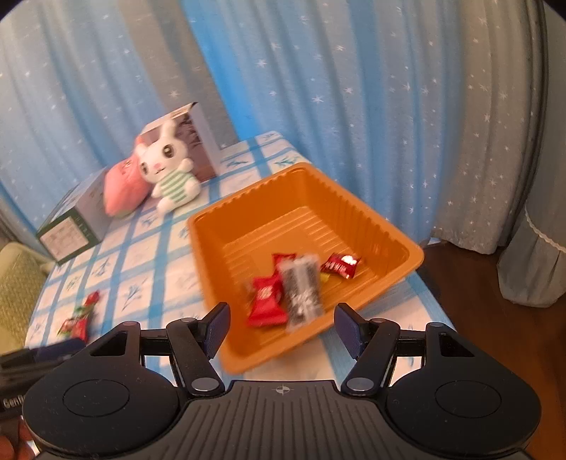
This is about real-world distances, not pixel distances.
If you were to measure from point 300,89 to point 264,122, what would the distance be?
0.159 meters

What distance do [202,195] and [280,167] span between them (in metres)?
0.187

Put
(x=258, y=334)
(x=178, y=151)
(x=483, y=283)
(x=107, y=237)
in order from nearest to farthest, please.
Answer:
(x=258, y=334) < (x=178, y=151) < (x=107, y=237) < (x=483, y=283)

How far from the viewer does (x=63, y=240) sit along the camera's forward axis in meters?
0.545

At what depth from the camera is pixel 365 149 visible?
76.2 centimetres

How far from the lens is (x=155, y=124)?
535 millimetres

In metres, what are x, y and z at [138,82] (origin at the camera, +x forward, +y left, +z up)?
(0.649, 0.468, 0.528)

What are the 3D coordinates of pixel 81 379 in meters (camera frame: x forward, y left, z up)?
(0.047, 0.052, -0.035)

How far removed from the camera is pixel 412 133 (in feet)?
2.501

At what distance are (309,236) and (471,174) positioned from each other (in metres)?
0.916

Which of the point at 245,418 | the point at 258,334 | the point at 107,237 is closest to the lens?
the point at 245,418

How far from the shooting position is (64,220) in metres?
0.515

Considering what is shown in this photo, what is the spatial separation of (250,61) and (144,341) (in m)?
0.792

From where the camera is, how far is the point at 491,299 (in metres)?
0.910

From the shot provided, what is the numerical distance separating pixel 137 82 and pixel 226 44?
0.321 metres

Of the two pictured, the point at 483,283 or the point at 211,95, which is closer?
the point at 211,95

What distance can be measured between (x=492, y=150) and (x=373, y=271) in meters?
0.908

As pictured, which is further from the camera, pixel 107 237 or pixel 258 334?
pixel 107 237

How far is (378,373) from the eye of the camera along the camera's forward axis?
61 millimetres

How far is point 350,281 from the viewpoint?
31.3cm

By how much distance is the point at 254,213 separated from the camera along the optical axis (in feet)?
1.389

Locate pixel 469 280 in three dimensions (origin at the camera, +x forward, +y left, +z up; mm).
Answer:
(1016, -886, -164)

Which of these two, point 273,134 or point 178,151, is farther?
point 273,134
